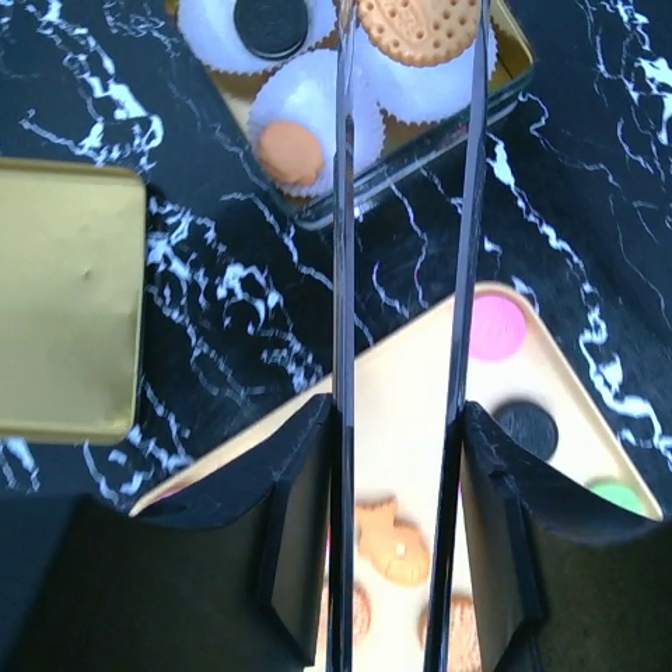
Scanning the photo from top to bottom, which of the pink disc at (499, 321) or the orange fish-shaped cookie at (391, 542) would you reach last?
[A] the pink disc
[B] the orange fish-shaped cookie
Answer: [B]
If you reflected this image in a mirror held along its bottom edge, would the reflection show the pink disc to the right or left of the black cookie at (272, 27)?
[A] right
[B] left
Answer: [A]
Sweeping the orange fish-shaped cookie at (391, 542) farther from the pink disc: fingers go on which side of the orange fish-shaped cookie at (391, 542), right or left, in the camera view?
[A] left
[B] right
Answer: [B]
If a gripper meant to grasp the leftmost of the orange fish-shaped cookie at (391, 542) or the black cookie at (272, 27) in the image slipped onto the other one, which did it end up grasping?
[A] the orange fish-shaped cookie
[B] the black cookie
Answer: [A]
If the items were numbered upward starting from the bottom of the picture, which of the pink disc or the black cookie at (272, 27) gets the smaller number?
[A] the black cookie
[B] the pink disc
Answer: [B]
Which side of the frame, left or right, holds the yellow tray at (51, 234)?
[A] right
[B] left
Answer: [B]
